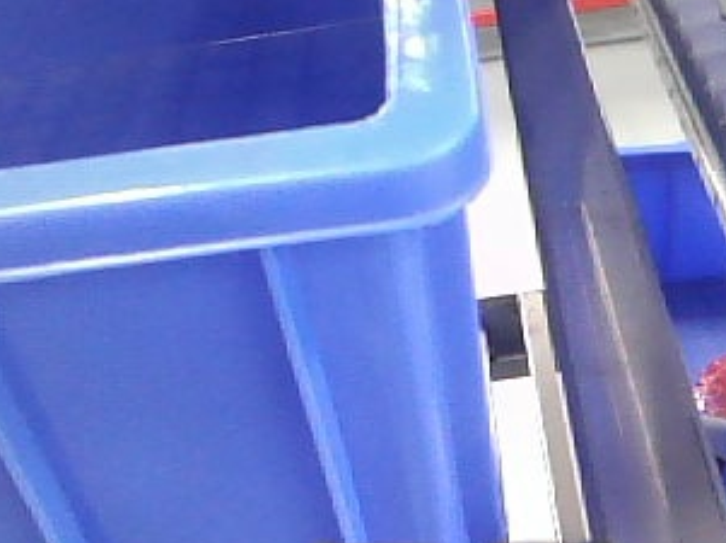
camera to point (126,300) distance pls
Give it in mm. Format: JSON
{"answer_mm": 245}
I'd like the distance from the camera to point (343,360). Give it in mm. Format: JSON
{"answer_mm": 254}
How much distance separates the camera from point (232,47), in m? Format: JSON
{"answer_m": 0.686}
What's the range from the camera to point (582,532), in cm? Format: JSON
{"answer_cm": 35.7}
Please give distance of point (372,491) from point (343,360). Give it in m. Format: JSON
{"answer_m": 0.042}
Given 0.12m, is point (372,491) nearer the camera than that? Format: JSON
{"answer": false}
